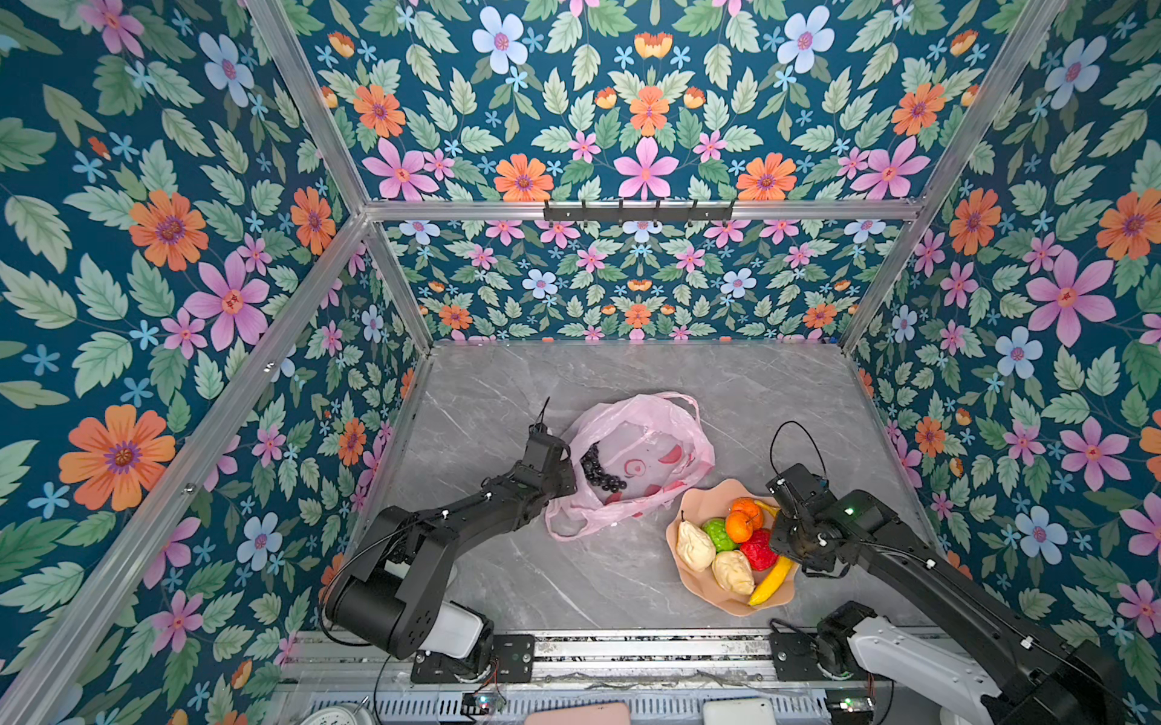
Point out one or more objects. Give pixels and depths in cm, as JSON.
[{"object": "white box", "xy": [755, 708], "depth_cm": 68.9}]
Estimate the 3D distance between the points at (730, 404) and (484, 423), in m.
0.606
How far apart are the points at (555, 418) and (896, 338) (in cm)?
85.5
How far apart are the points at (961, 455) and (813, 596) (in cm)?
41.3
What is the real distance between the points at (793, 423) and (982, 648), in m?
0.341
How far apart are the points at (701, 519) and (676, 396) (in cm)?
26.7
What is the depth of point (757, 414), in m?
1.088
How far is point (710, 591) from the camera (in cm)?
79.8
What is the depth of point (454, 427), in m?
1.062
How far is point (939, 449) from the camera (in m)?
0.936
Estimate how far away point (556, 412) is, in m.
1.085
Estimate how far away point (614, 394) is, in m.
1.129
